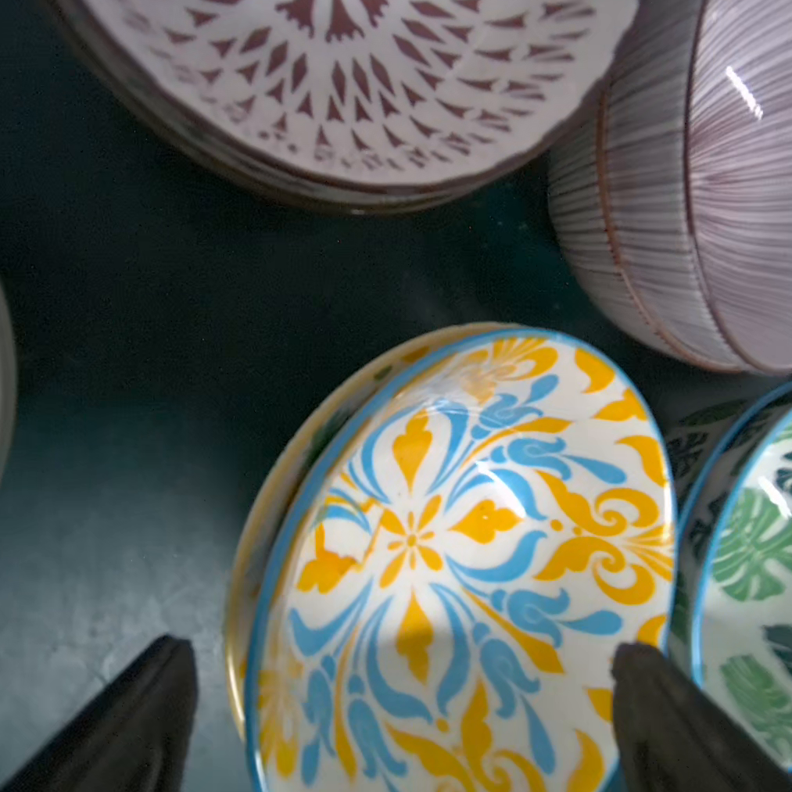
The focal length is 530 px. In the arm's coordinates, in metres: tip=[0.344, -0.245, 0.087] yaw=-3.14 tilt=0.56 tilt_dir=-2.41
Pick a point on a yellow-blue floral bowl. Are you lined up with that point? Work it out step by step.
Yellow-blue floral bowl: pixel (458, 568)
Spot straight below the gripper: (329, 565)
Gap right in the image ~ 0.045 m
Gap up in the image ~ -0.013 m
Image right, in the arm's axes = (cos(yaw), sin(yaw)) = (cos(-3.14), sin(-3.14)) = (-1.000, -0.002)
Image up, in the arm's axes = (-sin(yaw), cos(yaw)) = (0.002, -1.000)
Move = gap right * image right + gap up * image up = 0.045 * (-1.000, -0.002) + (-0.013) * (0.002, -1.000) = (-0.045, 0.013) m
Goal = tip + move = (0.344, -0.245) + (-0.045, 0.013) = (0.299, -0.232) m
Length of the move = sqrt((-0.045)**2 + 0.013**2) = 0.047 m
Lined up (within 0.02 m)? 0.047 >= 0.02, so no
